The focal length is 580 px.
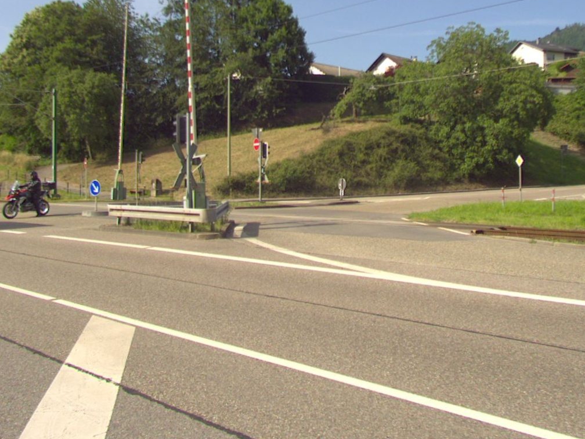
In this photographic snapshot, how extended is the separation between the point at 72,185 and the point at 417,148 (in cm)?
2969

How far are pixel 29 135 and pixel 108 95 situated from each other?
20.8 meters

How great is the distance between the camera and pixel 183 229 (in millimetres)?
14429

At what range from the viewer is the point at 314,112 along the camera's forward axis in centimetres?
6284

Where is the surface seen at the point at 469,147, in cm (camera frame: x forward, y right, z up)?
(5375, 1652, 660)

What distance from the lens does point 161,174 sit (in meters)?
46.6

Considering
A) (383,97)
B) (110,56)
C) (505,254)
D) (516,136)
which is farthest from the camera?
(110,56)

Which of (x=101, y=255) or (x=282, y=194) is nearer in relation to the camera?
(x=101, y=255)

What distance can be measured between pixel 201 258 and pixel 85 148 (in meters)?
49.1

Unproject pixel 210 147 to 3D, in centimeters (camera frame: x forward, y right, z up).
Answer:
(5253, -752, 638)

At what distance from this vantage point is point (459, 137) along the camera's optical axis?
50.4 meters

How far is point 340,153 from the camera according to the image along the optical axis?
46.1m

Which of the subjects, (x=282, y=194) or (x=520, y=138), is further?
(x=520, y=138)

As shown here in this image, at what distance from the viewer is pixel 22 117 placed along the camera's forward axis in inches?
2421

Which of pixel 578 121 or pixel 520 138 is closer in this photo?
pixel 520 138

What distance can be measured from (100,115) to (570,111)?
184 ft

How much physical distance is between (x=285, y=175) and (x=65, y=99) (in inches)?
898

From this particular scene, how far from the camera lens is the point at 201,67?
5799cm

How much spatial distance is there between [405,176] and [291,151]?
940 cm

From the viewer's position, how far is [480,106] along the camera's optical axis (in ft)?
171

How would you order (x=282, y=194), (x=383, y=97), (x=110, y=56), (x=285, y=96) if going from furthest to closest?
(x=110, y=56), (x=285, y=96), (x=383, y=97), (x=282, y=194)

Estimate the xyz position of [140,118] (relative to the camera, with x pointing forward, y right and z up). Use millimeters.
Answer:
(59369, -15814, 10195)

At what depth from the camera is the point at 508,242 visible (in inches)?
466
